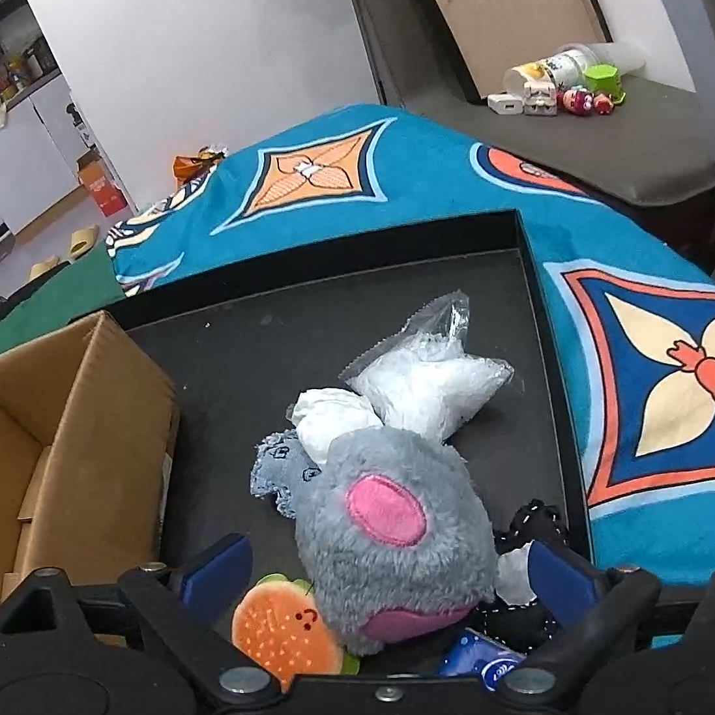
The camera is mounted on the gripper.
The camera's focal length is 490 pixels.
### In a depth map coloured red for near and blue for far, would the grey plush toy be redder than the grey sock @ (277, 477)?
Yes.

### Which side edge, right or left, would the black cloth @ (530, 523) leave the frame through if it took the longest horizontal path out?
Left.

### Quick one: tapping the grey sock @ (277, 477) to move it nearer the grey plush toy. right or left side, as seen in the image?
Left.

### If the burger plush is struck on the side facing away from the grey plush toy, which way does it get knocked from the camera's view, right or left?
Right.

